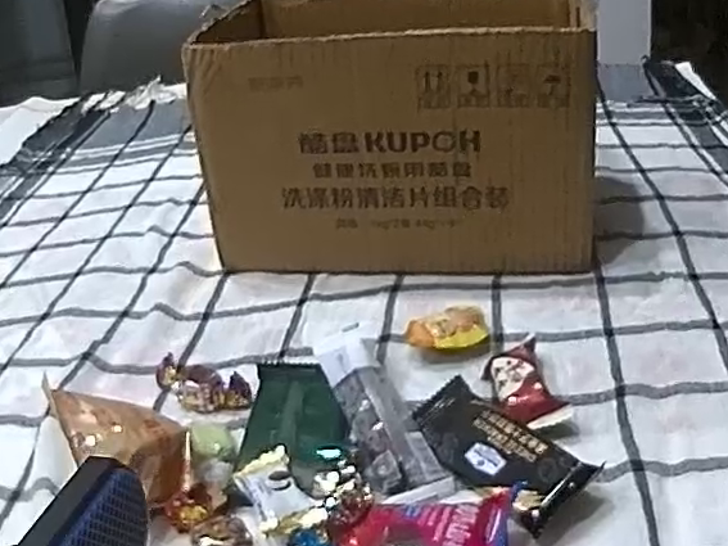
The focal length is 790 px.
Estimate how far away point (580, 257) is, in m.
0.468
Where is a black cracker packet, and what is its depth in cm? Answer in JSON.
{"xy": [470, 434], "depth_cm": 33.7}
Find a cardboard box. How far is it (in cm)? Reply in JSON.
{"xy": [370, 127], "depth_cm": 43.4}
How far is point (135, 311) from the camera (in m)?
0.456
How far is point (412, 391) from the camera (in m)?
0.384
